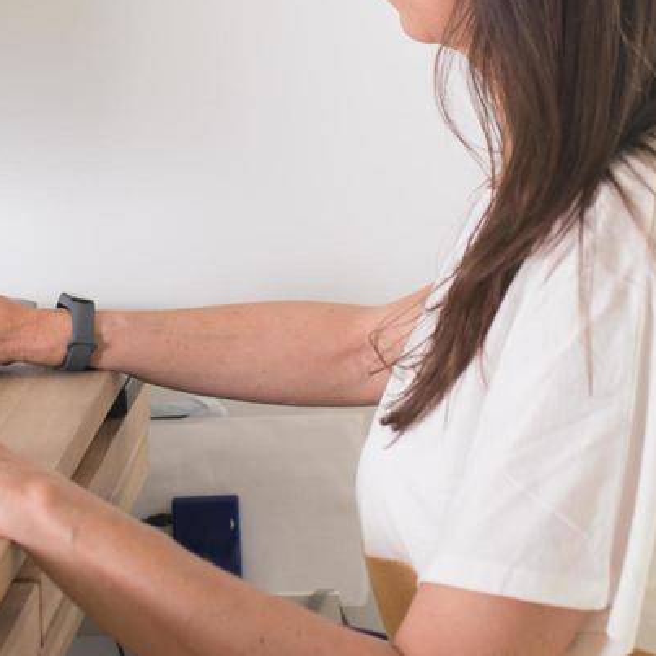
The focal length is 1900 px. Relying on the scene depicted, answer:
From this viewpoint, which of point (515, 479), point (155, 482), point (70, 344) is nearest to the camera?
point (515, 479)

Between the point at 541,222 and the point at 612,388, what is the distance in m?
0.11

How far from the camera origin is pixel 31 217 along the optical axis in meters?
1.87

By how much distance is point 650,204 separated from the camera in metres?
0.99

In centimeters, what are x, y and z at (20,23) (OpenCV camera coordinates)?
(-30, -29, 185)

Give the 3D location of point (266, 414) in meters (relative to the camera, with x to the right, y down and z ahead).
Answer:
(-0.06, 0.09, 1.88)

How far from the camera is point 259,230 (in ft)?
6.16

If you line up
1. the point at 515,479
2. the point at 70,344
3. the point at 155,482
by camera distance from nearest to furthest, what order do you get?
the point at 515,479
the point at 70,344
the point at 155,482

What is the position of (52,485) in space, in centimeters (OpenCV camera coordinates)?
(-15, 8, 101)

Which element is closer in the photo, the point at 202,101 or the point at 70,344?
the point at 70,344

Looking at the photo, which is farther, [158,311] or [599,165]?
[158,311]

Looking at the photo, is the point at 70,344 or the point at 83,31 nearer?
the point at 70,344

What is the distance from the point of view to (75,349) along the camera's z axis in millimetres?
1497

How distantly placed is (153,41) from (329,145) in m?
0.20

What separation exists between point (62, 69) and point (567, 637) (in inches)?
41.7

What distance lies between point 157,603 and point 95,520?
59mm

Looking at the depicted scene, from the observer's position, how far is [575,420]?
941mm

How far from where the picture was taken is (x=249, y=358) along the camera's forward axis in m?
1.56

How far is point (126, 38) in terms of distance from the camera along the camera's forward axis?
1851 mm

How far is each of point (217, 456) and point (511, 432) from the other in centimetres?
92

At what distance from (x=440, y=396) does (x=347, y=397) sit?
507 mm

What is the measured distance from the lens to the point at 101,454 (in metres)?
1.49

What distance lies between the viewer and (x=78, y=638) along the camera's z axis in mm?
1857
